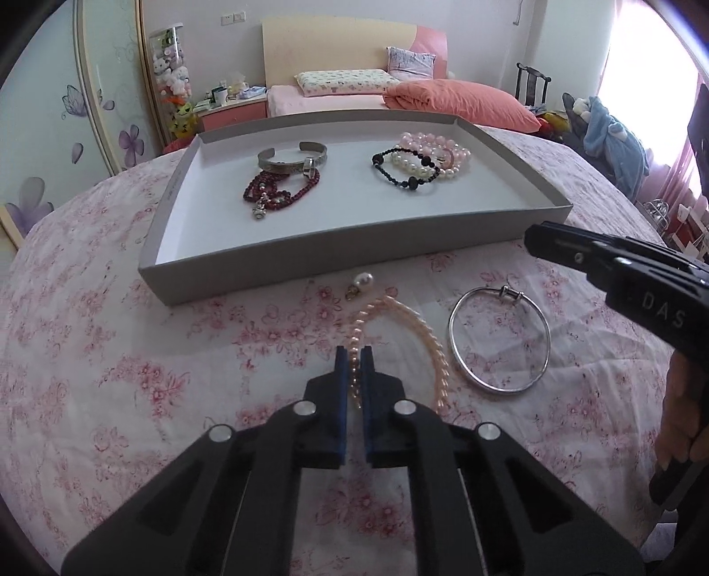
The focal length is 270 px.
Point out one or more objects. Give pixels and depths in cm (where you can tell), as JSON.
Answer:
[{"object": "pink pearl necklace", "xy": [426, 335]}, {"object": "grey tray", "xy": [355, 248], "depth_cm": 14.7}, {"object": "silver bangle", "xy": [499, 341]}, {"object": "silver cuff", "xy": [293, 157]}, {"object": "black bead bracelet", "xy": [408, 171]}, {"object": "bed", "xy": [355, 100], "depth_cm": 129.2}]

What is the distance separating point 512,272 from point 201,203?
255 mm

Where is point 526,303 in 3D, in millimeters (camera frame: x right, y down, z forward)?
(115, 10, 155)

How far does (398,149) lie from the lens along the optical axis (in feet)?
0.791

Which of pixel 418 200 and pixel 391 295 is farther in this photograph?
pixel 418 200

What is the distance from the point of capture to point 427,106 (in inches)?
36.90

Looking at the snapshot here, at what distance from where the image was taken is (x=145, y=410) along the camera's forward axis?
10.2cm

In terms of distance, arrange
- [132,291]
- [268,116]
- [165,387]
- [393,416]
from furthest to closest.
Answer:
[268,116] → [132,291] → [165,387] → [393,416]

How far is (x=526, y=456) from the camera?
4.8cm

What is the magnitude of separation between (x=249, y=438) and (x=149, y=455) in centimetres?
9.0

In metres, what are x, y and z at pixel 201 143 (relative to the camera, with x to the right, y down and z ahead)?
(-0.167, -0.160, 0.235)

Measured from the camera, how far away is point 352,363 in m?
0.125

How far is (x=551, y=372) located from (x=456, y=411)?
0.231ft

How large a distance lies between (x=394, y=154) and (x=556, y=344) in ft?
0.717

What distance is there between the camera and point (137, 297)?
14.3cm

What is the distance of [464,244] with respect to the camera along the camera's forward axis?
0.572 ft

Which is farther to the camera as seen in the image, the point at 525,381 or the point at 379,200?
the point at 379,200

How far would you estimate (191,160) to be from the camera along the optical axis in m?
0.211
